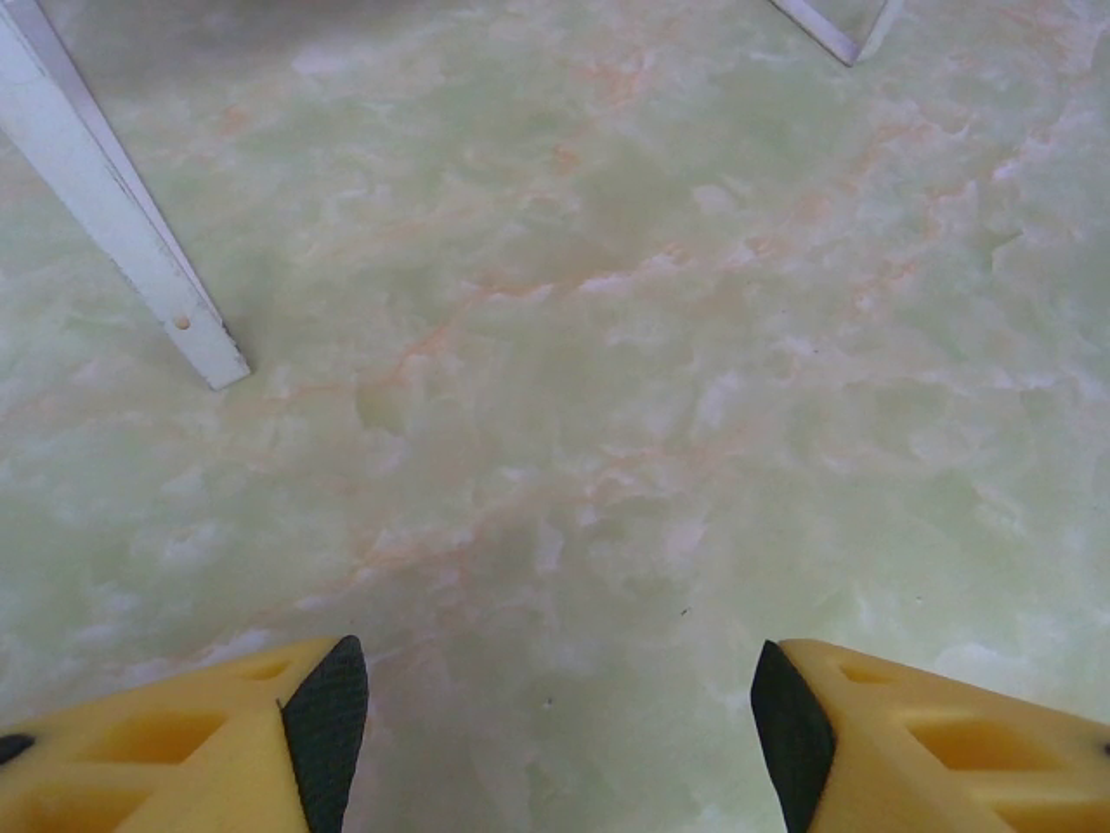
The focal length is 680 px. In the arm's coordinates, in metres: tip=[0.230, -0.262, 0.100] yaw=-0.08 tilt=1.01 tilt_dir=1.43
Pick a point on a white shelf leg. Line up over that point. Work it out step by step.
White shelf leg: at (52, 117)
Where the gripper would land: (529, 697)
Offset right in the image: about -0.092 m
Offset up in the image: about 0.081 m
Image right, in the arm's axes = (cos(yaw), sin(yaw)) = (cos(-0.08), sin(-0.08)) = (0.997, -0.080)
Image up, in the arm's axes = (-sin(yaw), cos(yaw)) = (0.080, 0.997)
Move = offset right * image right + offset up * image up = -0.092 * (0.997, -0.080) + 0.081 * (0.080, 0.997) = (-0.085, 0.088) m
Target = tip + move = (0.230, -0.262) + (-0.085, 0.088) = (0.145, -0.174) m
Distance to move = sqrt((-0.085)^2 + 0.088^2) = 0.122 m
Lined up before moving (within 0.02 m)? 0.122 >= 0.02, so no
